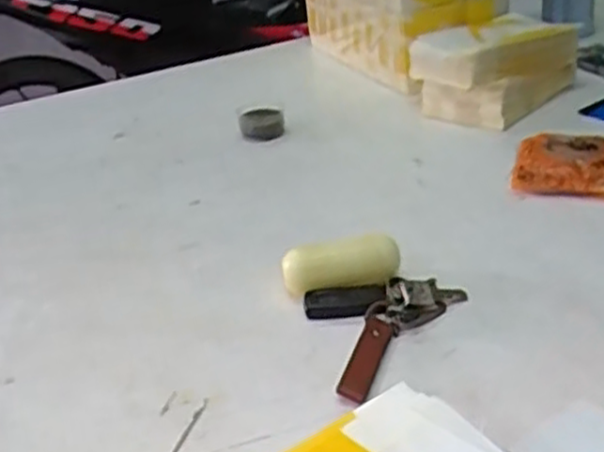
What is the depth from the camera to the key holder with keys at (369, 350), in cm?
58.5
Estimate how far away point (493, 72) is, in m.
0.886
